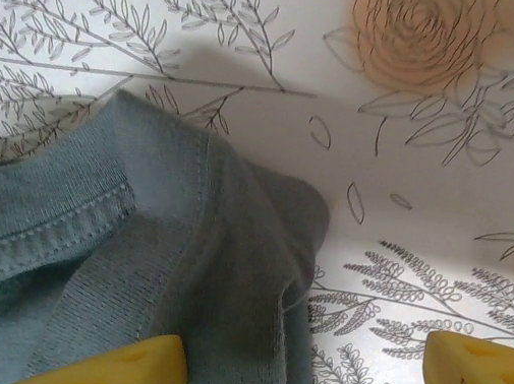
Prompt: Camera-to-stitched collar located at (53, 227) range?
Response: 12.1 centimetres.

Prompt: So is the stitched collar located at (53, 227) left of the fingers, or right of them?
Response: Left.

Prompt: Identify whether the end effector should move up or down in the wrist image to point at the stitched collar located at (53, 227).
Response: Up.

